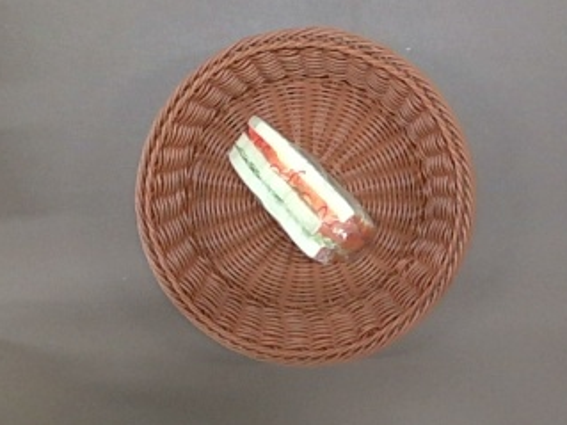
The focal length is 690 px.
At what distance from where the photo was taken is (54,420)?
66.3cm

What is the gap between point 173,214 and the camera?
0.586 m

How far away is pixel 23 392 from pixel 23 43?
0.319 m

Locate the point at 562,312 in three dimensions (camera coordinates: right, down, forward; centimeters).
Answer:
(26.1, 9.3, 63.1)

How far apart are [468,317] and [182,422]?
287mm

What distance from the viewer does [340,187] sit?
23.75 inches

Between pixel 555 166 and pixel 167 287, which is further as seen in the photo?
pixel 555 166

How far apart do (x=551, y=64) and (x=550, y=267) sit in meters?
0.183

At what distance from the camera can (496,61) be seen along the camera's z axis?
60.4cm

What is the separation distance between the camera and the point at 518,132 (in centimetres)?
61.2

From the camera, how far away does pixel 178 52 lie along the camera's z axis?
1.998 ft

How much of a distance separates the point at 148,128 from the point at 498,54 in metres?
0.315

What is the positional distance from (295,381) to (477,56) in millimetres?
339

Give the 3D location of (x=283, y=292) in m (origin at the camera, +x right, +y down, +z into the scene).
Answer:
(0.000, 0.072, 0.618)

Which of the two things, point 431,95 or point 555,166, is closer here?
point 431,95

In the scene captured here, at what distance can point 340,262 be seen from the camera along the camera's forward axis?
0.617 meters

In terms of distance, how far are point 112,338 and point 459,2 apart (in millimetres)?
435

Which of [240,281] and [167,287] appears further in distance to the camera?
[240,281]

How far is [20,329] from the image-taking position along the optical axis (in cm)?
64.5

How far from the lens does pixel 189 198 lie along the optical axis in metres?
0.600

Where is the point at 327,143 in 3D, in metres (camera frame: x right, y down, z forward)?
(0.039, -0.060, 0.606)
